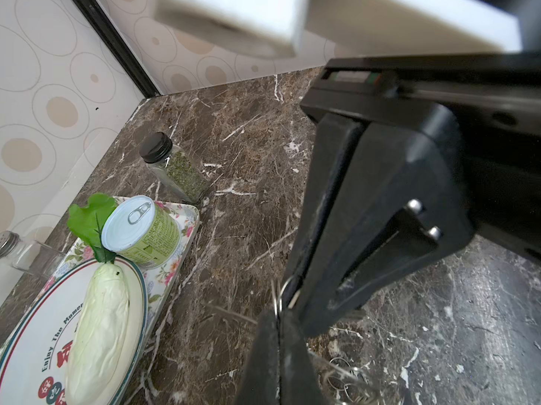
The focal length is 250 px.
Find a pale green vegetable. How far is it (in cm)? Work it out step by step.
Location: (97, 345)
Edges: (76, 330), (122, 342)
Apparent span = √((122 - 76)² + (342 - 330)²) = 48 px
Real span ≈ 4.9 cm
Distance = focal length · real span / apparent span = 250 · 4.9 / 48 = 25.5 cm
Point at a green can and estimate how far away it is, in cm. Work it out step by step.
Location: (142, 232)
Edges: (114, 210), (167, 258)
Apparent span = √((167 - 114)² + (258 - 210)²) = 72 px
Real span ≈ 9.3 cm
Distance = focal length · real span / apparent span = 250 · 9.3 / 72 = 32.3 cm
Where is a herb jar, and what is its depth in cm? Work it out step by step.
Location: (174, 165)
Edges: (145, 139), (204, 194)
Apparent span = √((204 - 145)² + (194 - 139)²) = 81 px
Real span ≈ 11.2 cm
Distance = focal length · real span / apparent span = 250 · 11.2 / 81 = 34.6 cm
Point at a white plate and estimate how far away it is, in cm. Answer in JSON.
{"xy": [30, 378], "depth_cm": 29.3}
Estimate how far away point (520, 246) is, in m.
0.09
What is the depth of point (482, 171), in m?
0.08
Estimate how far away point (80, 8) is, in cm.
54.6
